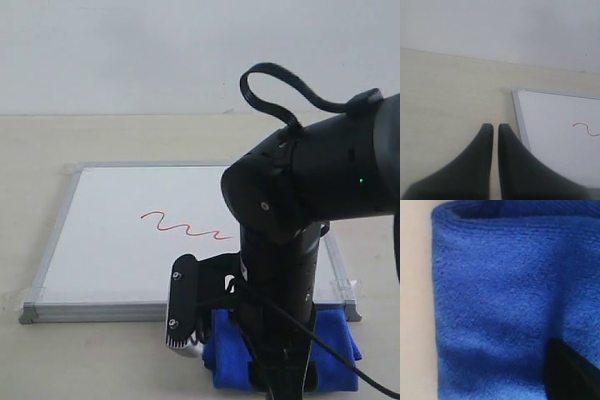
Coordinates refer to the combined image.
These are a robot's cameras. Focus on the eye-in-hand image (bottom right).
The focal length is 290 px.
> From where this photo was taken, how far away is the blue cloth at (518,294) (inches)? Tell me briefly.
Approximately 4.6 in.
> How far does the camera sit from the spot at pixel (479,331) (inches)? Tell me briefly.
5.0 in or so.
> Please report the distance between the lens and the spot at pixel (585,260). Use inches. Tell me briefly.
Depth: 4.2 in.
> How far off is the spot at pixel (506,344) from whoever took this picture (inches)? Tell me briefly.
Its depth is about 5.0 in.
